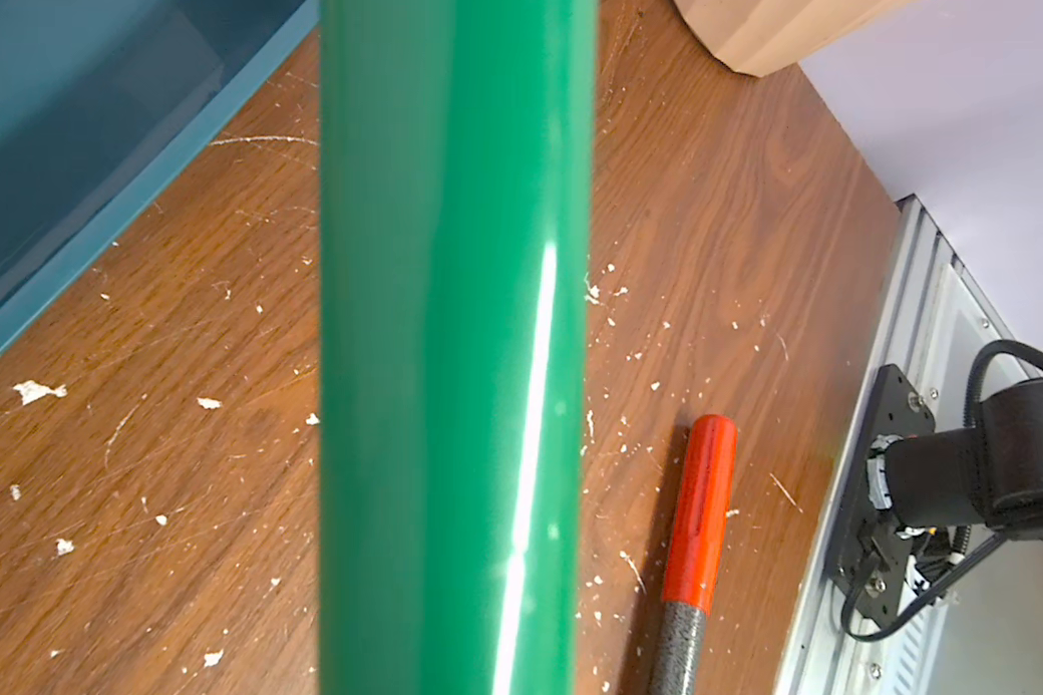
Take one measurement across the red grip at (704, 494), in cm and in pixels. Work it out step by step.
True size ≈ 10.3 cm
Edge pixels: (686, 603), (718, 415)
Apparent size = √((718 - 686)² + (603 - 415)²) = 191 px
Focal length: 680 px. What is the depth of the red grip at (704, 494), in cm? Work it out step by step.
Depth = focal length · true size / apparent size = 680 · 10.3 / 191 = 36.7 cm
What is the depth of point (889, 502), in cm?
48.0
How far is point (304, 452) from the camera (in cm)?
28.7
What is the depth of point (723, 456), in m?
0.387
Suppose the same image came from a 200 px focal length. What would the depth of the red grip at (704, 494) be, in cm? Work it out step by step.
Depth = focal length · true size / apparent size = 200 · 10.3 / 191 = 10.8 cm
